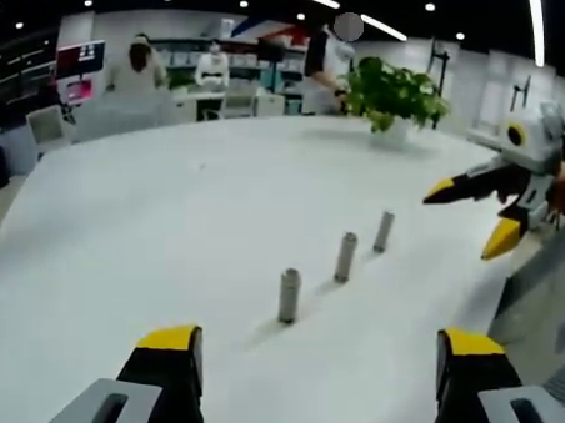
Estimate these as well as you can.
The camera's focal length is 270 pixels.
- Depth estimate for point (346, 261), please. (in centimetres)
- About 26.6 cm.
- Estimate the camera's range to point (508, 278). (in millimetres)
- About 273 mm.
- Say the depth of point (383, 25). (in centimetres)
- About 386.0 cm.
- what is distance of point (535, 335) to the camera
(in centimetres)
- About 14.8 cm.
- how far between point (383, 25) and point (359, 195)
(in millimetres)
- About 5137 mm.
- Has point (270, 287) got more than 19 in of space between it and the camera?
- No.
